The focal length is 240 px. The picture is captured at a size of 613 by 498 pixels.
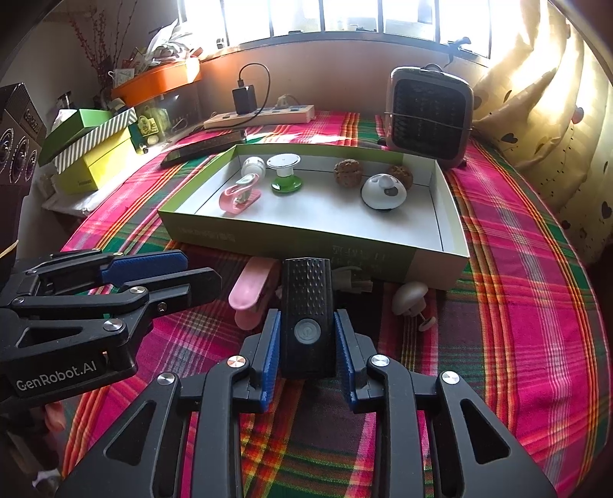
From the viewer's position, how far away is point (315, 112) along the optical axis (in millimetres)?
487

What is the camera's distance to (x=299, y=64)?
44.7cm

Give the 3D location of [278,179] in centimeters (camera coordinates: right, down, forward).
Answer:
(-2.7, -7.9, 23.4)

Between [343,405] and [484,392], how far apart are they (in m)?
0.089

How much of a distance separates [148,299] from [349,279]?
10.8 centimetres

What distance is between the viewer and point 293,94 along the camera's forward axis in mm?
510

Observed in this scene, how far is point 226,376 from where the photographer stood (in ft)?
0.230

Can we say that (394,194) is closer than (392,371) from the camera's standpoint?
No

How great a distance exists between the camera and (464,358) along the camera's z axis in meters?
0.112

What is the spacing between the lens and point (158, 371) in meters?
0.119

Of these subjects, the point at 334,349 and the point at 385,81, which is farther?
the point at 385,81

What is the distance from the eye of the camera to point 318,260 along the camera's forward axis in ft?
0.426

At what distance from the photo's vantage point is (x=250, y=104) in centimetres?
43.4

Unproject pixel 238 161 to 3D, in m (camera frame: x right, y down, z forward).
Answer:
(-0.085, -0.122, 0.277)

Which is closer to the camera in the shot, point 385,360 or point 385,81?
point 385,360

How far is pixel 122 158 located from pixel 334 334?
59.8 cm

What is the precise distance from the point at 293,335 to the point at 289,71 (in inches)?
24.66
